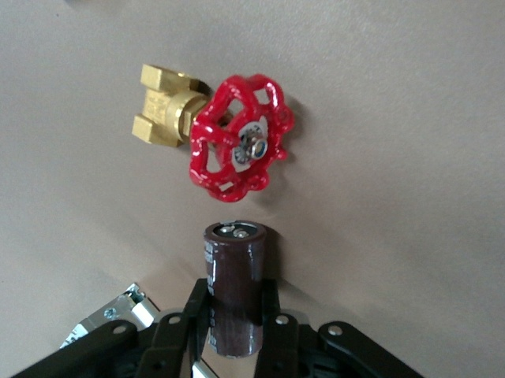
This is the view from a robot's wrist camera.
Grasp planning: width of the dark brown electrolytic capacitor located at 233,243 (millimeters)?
25

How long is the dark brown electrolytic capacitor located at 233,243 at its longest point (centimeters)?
6.6

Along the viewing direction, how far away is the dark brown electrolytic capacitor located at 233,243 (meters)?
0.134

